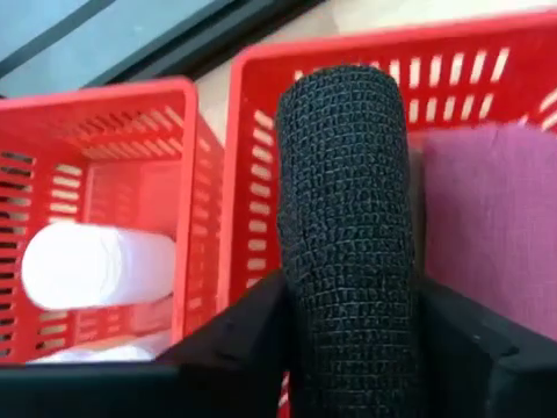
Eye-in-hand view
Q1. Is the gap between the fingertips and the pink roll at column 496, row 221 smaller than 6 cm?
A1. yes

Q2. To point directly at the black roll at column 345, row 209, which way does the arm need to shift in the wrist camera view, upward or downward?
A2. up

